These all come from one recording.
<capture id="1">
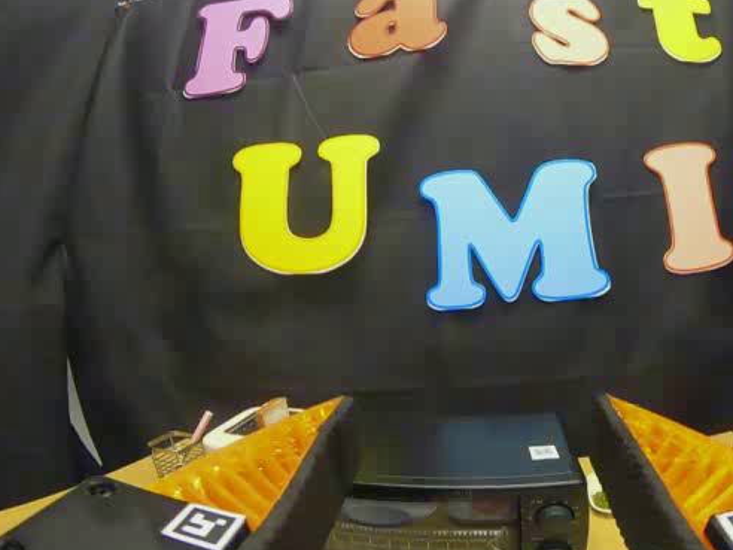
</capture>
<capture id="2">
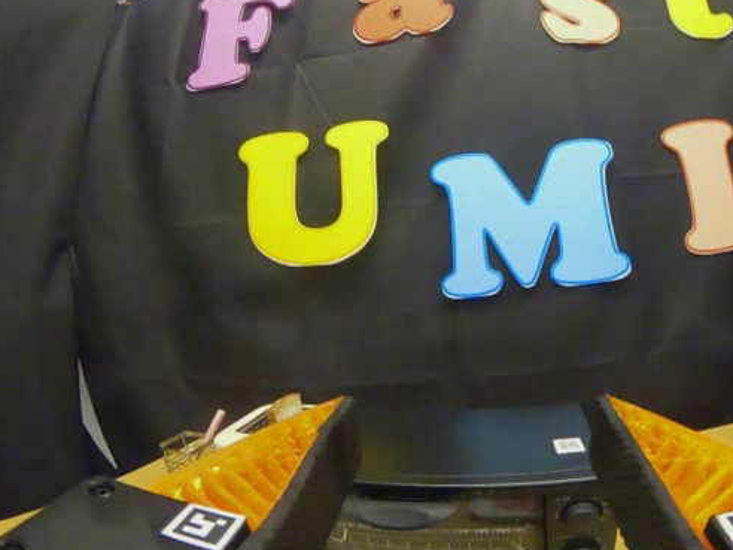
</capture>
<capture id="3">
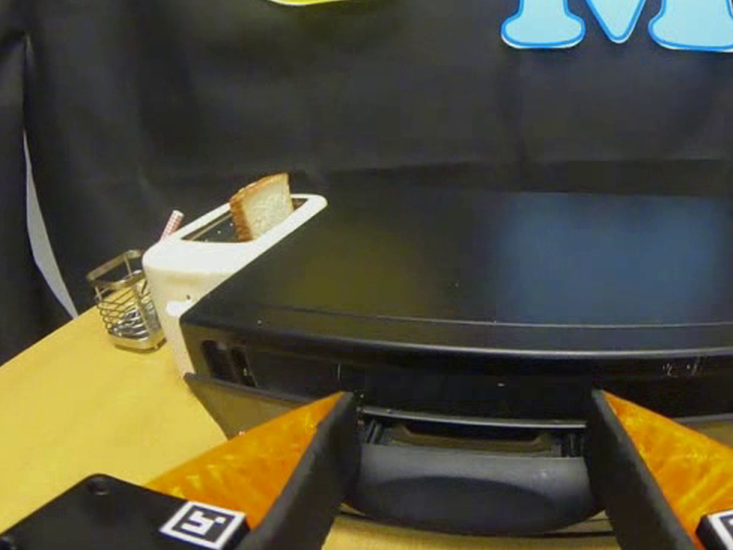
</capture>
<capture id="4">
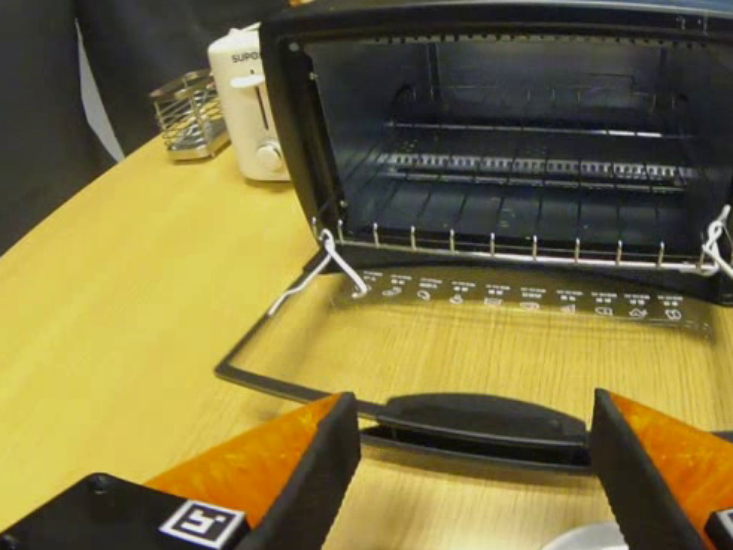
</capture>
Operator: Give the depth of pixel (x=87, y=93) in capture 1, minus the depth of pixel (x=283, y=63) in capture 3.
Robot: 43 centimeters
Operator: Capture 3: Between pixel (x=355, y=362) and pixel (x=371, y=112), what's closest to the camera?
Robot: pixel (x=355, y=362)
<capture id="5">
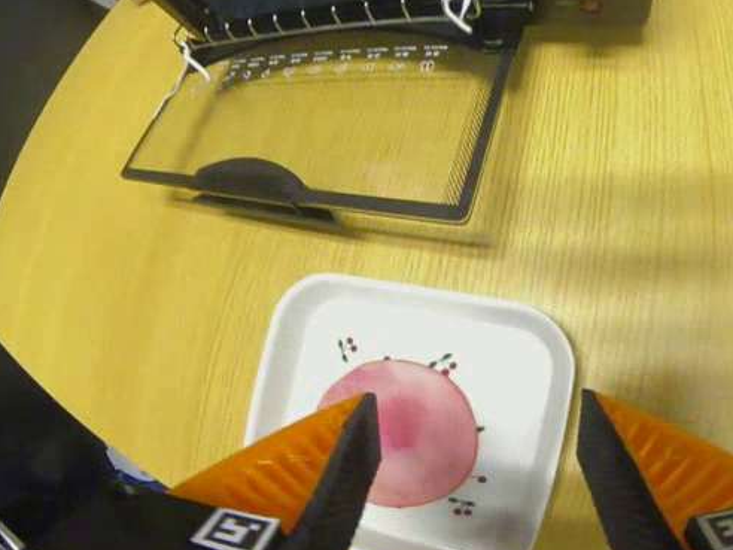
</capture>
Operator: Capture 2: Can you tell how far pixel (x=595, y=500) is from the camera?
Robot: 33 centimeters
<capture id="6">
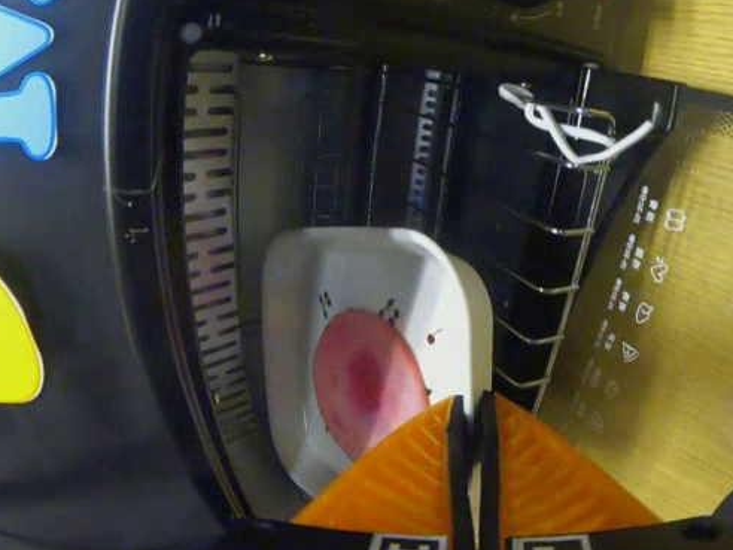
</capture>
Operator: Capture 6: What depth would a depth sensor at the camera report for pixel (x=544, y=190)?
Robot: 15 centimeters
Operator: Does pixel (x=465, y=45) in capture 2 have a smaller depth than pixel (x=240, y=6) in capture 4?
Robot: no
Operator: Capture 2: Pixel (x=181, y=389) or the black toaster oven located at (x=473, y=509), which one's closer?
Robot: the black toaster oven located at (x=473, y=509)
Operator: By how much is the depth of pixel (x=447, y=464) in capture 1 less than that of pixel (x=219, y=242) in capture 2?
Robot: 50 centimeters
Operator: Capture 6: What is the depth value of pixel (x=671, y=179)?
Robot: 15 centimeters
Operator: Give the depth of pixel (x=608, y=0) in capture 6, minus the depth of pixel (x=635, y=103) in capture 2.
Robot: -66 centimeters
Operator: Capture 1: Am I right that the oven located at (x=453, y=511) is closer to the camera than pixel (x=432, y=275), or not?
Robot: yes
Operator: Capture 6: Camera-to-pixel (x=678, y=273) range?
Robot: 15 centimeters
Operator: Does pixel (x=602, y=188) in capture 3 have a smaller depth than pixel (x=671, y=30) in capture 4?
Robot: no
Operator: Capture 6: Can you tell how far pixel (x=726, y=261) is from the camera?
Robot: 13 centimeters
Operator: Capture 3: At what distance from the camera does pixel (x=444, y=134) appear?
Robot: 59 centimeters
